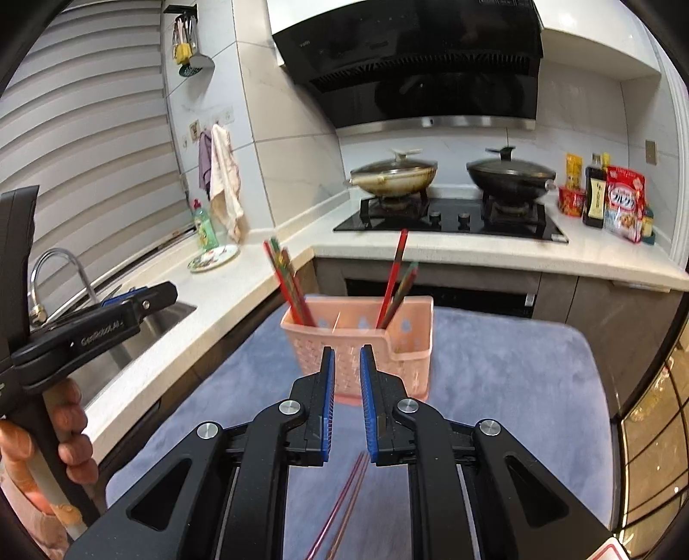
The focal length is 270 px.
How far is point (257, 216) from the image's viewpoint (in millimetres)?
871

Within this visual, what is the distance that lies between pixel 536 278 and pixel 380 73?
2.897ft

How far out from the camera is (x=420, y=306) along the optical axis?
0.33 m

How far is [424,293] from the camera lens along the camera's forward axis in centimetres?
76.1

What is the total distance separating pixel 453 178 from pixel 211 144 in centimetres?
100.0

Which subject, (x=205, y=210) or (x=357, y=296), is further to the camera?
(x=205, y=210)

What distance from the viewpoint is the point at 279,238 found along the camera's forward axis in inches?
34.41

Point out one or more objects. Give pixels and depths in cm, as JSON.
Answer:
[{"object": "pink slotted utensil holder", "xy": [388, 345], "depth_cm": 29.6}, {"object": "blue-grey cloth", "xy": [495, 388], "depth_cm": 34.2}]

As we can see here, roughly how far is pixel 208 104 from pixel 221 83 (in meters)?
0.10

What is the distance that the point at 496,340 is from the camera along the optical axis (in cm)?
42.7

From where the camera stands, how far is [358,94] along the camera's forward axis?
87.7 cm

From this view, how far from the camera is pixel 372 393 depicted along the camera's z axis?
0.278ft

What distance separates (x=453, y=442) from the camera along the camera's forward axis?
6.6 cm

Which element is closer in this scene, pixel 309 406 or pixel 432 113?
pixel 309 406

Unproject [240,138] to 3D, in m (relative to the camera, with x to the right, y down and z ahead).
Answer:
(-0.348, -0.499, 0.728)

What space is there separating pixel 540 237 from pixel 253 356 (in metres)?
0.80

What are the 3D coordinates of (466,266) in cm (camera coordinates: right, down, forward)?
(31.7, -6.2, 65.1)
